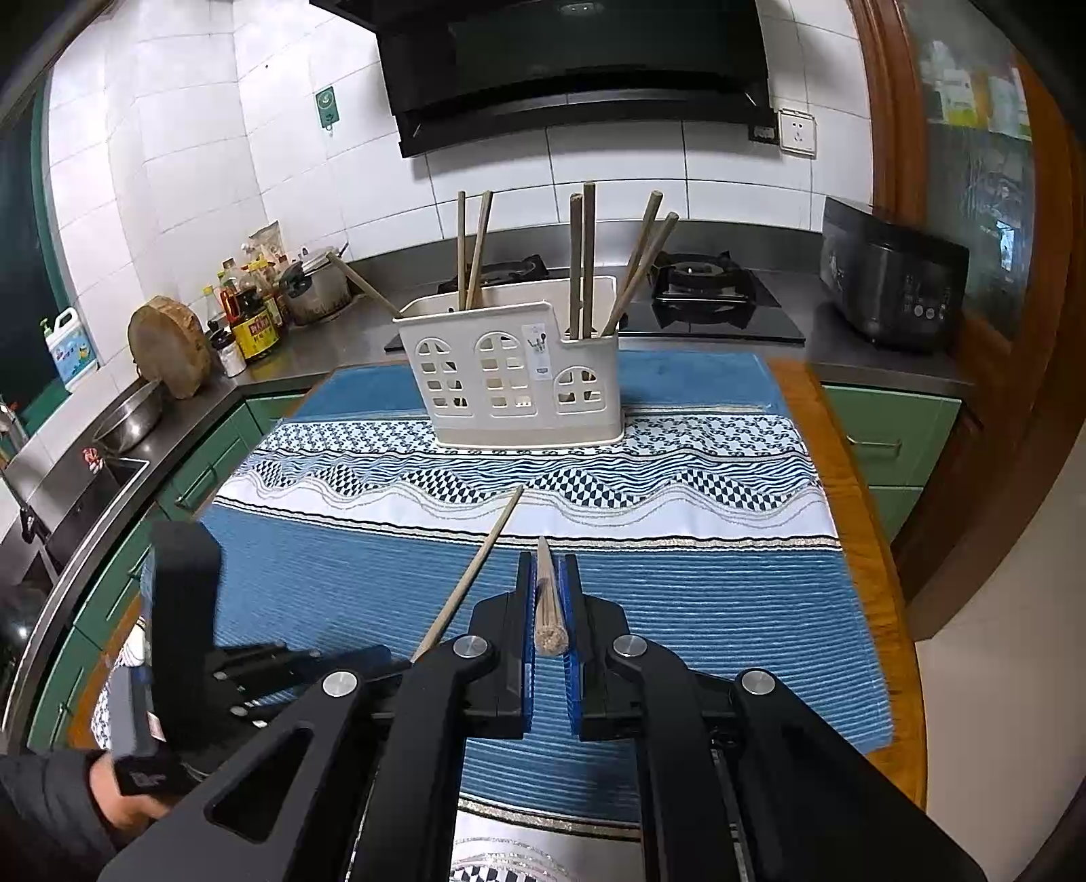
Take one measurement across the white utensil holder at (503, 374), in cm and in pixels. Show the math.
Physical span ~ 15.6 cm
Opposite edges: (502, 285), (514, 448)
Apparent span = sqrt((514 - 502)**2 + (448 - 285)**2) = 163 px
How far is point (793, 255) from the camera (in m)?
0.820
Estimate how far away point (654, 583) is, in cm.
26.9
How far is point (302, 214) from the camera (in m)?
1.011
